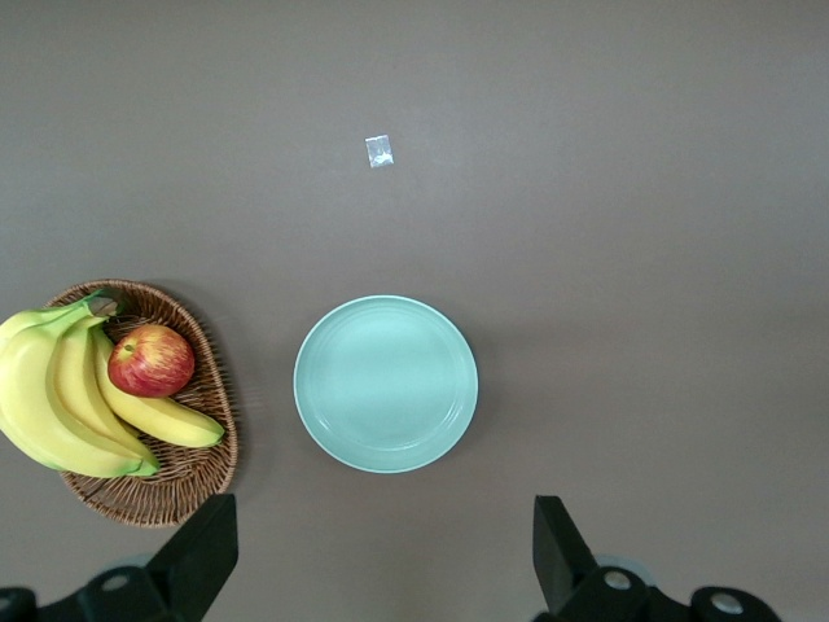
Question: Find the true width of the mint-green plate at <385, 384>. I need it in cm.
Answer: I'd estimate 20.0 cm.

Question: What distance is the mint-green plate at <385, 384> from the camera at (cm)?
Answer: Roughly 55.9 cm from the viewpoint.

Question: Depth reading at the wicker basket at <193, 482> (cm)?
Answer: 57.1 cm or so.

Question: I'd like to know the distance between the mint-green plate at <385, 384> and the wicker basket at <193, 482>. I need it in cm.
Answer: Looks like 24.9 cm.

